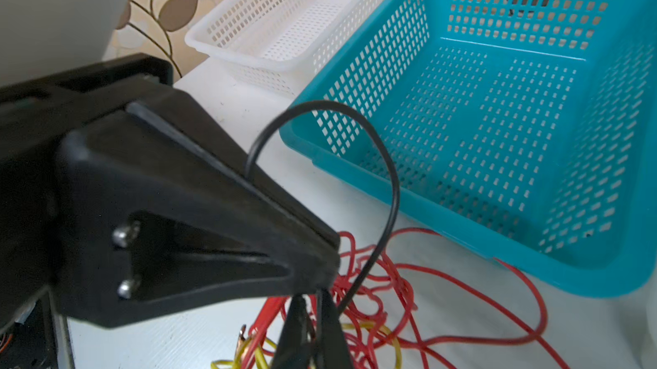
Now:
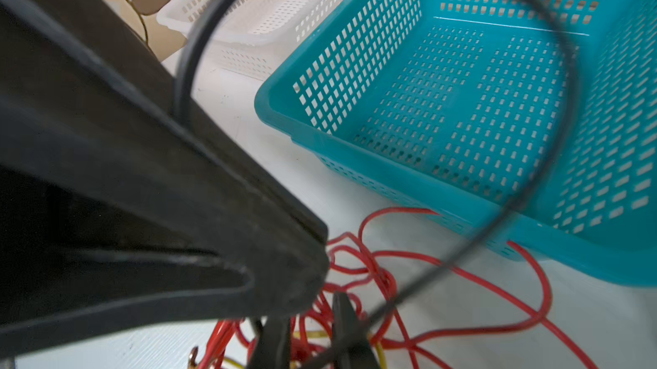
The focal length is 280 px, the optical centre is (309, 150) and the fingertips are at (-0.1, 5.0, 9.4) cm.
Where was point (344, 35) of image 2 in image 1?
[357, 62]
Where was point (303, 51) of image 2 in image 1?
[321, 79]
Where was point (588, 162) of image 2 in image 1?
[573, 185]
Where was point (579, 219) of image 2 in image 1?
[561, 236]
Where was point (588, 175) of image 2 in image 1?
[572, 197]
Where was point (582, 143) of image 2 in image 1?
[571, 166]
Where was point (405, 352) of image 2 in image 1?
[417, 351]
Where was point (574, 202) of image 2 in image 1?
[559, 221]
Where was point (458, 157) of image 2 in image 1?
[460, 174]
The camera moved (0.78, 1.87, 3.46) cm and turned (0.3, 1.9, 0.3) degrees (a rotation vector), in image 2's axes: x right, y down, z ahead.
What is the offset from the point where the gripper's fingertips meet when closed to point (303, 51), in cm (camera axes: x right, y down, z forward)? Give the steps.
In image 1: (321, 79)
Lens distortion: small
Without the rotation = (321, 79) rotated by (-0.3, -1.9, -0.3) degrees = (311, 81)
Shift in y = 81 - 51 = 30 px
Pixels from centre = 81 - 150 = -69 px
Depth = (focal length * move down - pixels from centre * move ahead) / shift = (280 * 1.87 - (-69) * 3.46) / 30 = (523.6 - (-238.74)) / 30 = 762.34 / 30 = 25.4 cm
Right of the camera ~ -0.6 cm
Down from the camera ~ -8.4 cm
Offset = (right, down, depth) - fingertips = (-0.6, -8.4, 25.4) - (-0.1, 5.0, 9.4) = (-0.5, -13.4, 16.0) cm
If I closed now, would that point be between the fingertips? no
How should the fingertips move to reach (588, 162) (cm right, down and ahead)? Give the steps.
In image 1: (573, 185)
Lens distortion: small
Without the rotation = (573, 185) rotated by (-0.3, -1.9, -0.3) degrees = (556, 184)
Shift in x = 556 - 588 = -32 px
Pixels from centre = 556 - 309 = 247 px
Depth = (focal length * move right - pixels from centre * move ahead) / shift = (280 * 0.78 - 247 * 3.46) / (-32) = (218.4 - 854.62) / (-32) = -636.22 / (-32) = 19.9 cm
Right of the camera = (x - centre x) * depth / focal length = (588 - 309) * 19.9 / 280 = 19.8 cm
Down from the camera = (y - centre y) * depth / focal length = (162 - 150) * 19.9 / 280 = 0.9 cm
Offset = (right, down, depth) - fingertips = (19.8, 0.9, 19.9) - (-0.1, 5.0, 9.4) = (19.9, -4.1, 10.5) cm
If I closed now, would that point be between the fingertips? no
